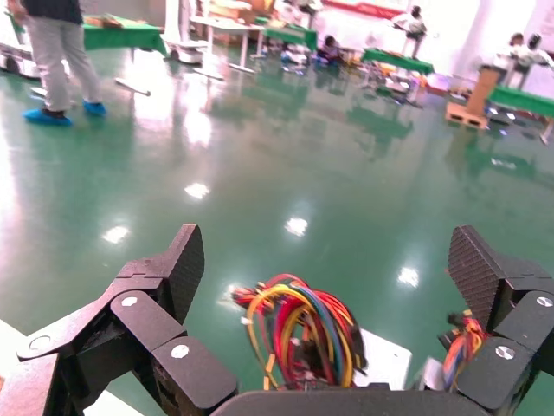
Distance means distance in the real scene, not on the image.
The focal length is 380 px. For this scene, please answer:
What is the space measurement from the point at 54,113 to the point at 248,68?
2441 millimetres

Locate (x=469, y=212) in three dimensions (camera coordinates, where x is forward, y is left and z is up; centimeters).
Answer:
(256.6, -135.4, -3.3)

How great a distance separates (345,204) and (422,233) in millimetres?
498

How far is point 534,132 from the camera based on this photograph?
4329 millimetres

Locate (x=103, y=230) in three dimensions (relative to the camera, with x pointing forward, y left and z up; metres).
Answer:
(1.833, 0.817, -0.109)

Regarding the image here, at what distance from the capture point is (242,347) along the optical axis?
4.638ft

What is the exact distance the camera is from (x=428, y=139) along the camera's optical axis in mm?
3528

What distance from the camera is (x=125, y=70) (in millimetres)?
3767

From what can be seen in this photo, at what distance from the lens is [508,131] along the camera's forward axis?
13.748 ft

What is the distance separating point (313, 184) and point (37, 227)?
153.9 centimetres

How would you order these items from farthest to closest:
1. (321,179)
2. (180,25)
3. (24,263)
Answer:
(180,25)
(321,179)
(24,263)

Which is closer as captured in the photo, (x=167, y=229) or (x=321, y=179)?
(x=167, y=229)

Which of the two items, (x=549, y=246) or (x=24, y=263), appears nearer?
(x=24, y=263)

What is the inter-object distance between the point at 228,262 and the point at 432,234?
1270 millimetres

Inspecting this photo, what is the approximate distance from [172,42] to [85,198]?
9.624ft

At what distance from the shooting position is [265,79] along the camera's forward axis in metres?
4.236

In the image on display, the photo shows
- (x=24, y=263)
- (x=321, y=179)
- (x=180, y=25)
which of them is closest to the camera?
(x=24, y=263)

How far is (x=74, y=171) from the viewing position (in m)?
2.213

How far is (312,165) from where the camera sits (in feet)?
8.976

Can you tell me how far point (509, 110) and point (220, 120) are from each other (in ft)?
12.091

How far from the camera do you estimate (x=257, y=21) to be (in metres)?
5.110

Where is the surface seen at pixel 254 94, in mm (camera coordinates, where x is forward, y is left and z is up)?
(3780, 222, 1130)
